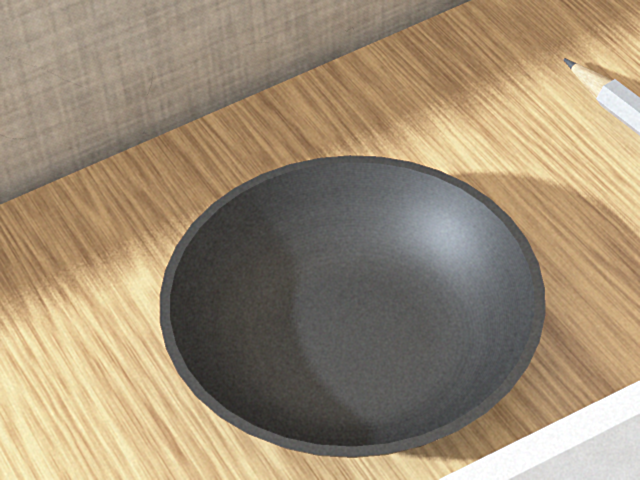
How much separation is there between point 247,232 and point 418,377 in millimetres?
68

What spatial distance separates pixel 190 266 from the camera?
401 mm

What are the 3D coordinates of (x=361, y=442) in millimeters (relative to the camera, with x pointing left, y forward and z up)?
(-11, 370, -54)

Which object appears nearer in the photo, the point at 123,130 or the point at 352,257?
the point at 352,257

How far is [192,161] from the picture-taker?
0.459 metres

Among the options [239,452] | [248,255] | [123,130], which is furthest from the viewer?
[123,130]

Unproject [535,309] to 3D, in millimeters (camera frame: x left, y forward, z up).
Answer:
(-59, 381, -19)

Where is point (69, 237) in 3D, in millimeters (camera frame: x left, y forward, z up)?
(79, 439, 1)

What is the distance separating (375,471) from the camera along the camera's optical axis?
1.240ft

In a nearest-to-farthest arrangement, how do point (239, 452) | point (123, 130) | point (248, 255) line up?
1. point (239, 452)
2. point (248, 255)
3. point (123, 130)

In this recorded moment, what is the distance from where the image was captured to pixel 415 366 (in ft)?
1.298

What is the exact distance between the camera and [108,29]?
433 mm

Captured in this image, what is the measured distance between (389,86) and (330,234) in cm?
7.8

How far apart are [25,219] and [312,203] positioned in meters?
0.094

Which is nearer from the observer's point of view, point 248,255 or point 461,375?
point 461,375

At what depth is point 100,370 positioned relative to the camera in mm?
404

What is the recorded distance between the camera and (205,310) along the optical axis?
400 mm

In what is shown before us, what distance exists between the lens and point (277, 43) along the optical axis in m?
0.476

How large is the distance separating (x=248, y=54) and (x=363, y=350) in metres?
0.124

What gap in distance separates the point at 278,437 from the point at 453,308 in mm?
77

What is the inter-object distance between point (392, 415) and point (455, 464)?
2.2cm

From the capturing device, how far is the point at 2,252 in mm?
436
